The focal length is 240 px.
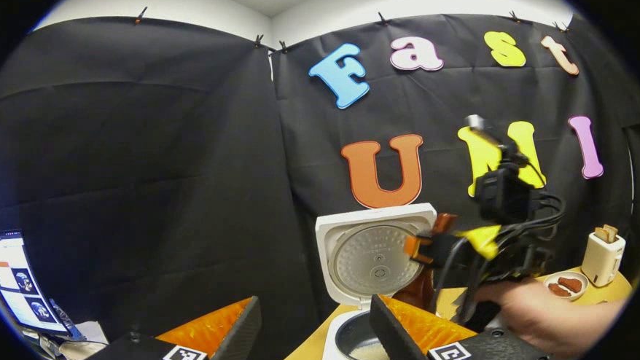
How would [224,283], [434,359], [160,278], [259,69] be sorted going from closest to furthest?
[434,359] < [160,278] < [224,283] < [259,69]

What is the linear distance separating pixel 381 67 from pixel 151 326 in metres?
1.41

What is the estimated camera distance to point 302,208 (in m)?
0.96

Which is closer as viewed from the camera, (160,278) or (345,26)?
(160,278)

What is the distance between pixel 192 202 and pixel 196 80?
0.52m

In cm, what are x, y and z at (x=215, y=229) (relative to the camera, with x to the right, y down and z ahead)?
(-35.4, 18.6, 71.2)

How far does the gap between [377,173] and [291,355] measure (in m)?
0.74

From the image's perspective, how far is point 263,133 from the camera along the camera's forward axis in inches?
36.37

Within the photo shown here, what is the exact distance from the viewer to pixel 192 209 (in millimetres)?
671

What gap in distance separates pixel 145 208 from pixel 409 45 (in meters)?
1.23

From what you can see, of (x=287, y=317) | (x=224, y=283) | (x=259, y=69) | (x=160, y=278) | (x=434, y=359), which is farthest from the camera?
(x=259, y=69)

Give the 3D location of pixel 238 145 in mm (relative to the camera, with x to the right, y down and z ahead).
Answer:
(-305, -151, 831)

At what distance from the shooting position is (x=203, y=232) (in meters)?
0.68

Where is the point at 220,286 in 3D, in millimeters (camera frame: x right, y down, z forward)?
(-346, 409, 672)

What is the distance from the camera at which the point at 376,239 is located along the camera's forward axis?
16.10 inches

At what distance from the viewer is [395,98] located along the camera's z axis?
84.4 centimetres

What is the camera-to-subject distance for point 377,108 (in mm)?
873

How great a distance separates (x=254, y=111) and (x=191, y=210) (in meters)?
0.51

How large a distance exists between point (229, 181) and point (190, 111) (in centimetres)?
32.9

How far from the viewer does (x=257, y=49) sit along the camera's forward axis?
3.149 feet

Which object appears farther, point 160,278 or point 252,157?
point 252,157

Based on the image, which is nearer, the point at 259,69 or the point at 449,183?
the point at 449,183

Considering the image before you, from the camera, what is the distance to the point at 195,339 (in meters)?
0.07
